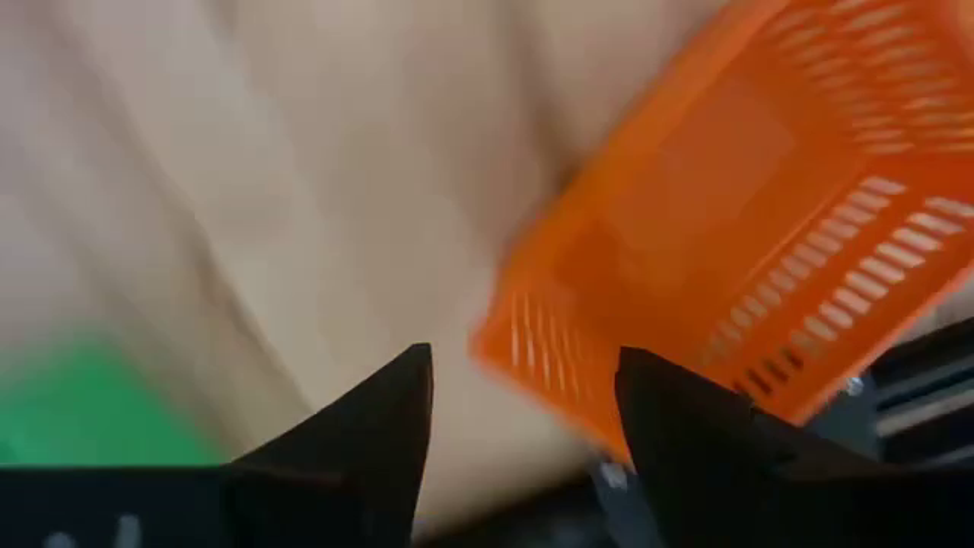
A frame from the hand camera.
### does the gripper need to shift right to line up with the orange basket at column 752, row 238
Yes or no?
yes

### From where this photo was taken, how far away is the orange basket? Report lengths in millimeters. Leave out the unit.
190

### vertical offset of the orange basket from the tool axis in the tool frame? Report lengths in millimeters.
up: 3

